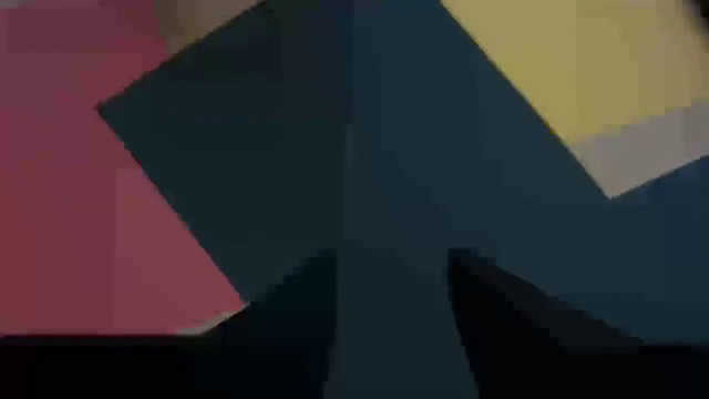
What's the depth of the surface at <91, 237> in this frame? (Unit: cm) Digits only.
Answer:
21.7
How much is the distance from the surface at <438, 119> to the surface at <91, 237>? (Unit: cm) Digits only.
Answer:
22.3
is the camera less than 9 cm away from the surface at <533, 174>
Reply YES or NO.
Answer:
NO
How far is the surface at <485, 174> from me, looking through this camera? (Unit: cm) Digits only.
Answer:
21.6
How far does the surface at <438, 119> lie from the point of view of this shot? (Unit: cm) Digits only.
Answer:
21.7
